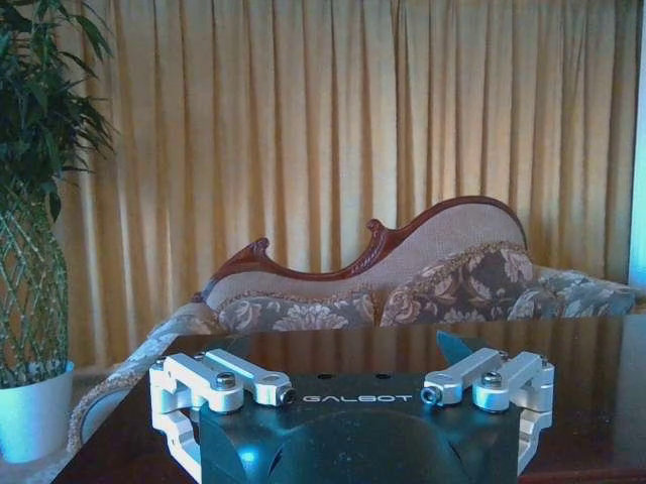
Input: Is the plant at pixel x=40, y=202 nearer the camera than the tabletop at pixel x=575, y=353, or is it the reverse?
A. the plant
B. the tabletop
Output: B. the tabletop
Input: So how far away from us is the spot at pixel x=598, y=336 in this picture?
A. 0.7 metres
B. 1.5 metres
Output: A. 0.7 metres
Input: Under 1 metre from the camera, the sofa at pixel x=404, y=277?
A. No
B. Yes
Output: A. No
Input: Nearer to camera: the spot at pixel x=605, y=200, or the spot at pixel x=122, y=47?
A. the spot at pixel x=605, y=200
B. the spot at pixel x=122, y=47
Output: B. the spot at pixel x=122, y=47
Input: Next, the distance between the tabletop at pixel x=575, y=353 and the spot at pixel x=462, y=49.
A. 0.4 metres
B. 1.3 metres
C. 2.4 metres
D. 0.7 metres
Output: C. 2.4 metres
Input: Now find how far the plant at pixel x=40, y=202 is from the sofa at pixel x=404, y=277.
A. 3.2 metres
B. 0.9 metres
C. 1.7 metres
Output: C. 1.7 metres
